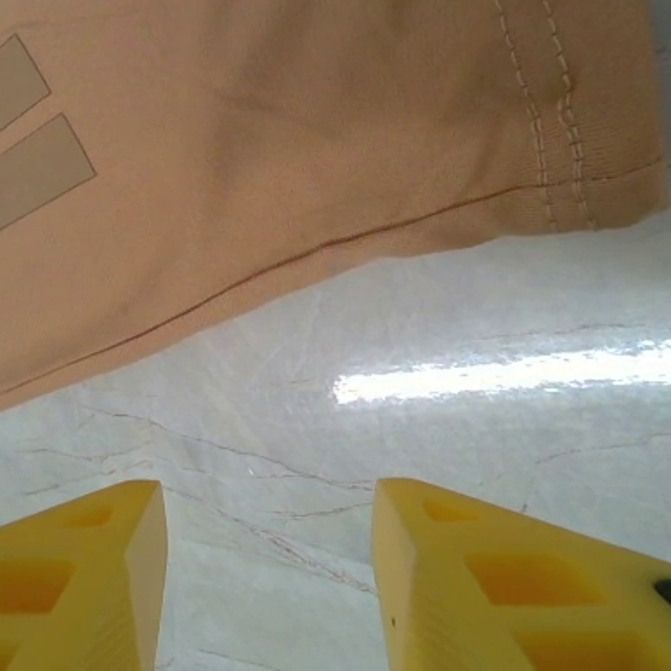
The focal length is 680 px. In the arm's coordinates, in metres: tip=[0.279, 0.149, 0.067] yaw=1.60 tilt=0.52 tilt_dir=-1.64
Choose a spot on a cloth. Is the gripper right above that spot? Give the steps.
Cloth: at (127, 89)
Going straight down, the gripper lands at: (406, 329)
Error right in the picture ≈ -0.066 m
Error up in the picture ≈ 0.044 m
Picture right, in the arm's axes = (cos(yaw), sin(yaw)) = (cos(1.60), sin(1.60)) = (-0.029, 1.000)
Picture up, in the arm's axes = (-sin(yaw), cos(yaw)) = (-1.000, -0.029)
Move = error right × picture right + error up × picture up = -0.066 × (-0.029, 1.000) + 0.044 × (-1.000, -0.029) = (-0.042, -0.067) m
Target = tip + move = (0.279, 0.149) + (-0.042, -0.067) = (0.237, 0.082) m
Length of the move = √((-0.042)² + (-0.067)²) = 0.079 m
Lined up (within 0.02 m)? 0.079 ≥ 0.02, so no
